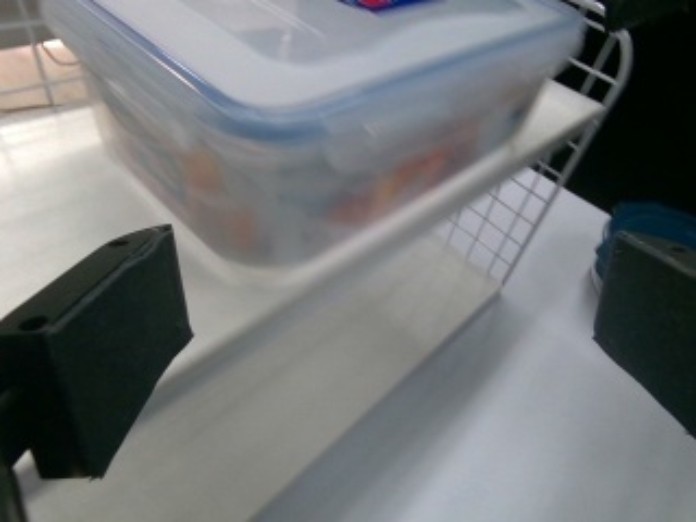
Q1. How far does the camera sit from the spot at x=636, y=342? (in centimetres) A rough figure will do. Just the number.
A1. 9

Q2. How far does the spot at x=531, y=357 lie from the point of view of this shot? (in centimetres) A rough figure will do. Just the number.
A2. 41

Q3. Is the spot at x=59, y=344 less than 14 centimetres out from the lens? (Y/N)
A3. Y.

Q4. Which one is deeper in the image, the spot at x=673, y=296 or the spot at x=209, y=96?
A4. spot at x=209, y=96

Q5. Which is the closer of the two, the spot at x=575, y=368 or the spot at x=383, y=64?
A5. spot at x=383, y=64

Q6. How far is it from the spot at x=209, y=96 over to the spot at x=636, y=342? (in centimetres) A rough figure will do. Just the number.
A6. 11

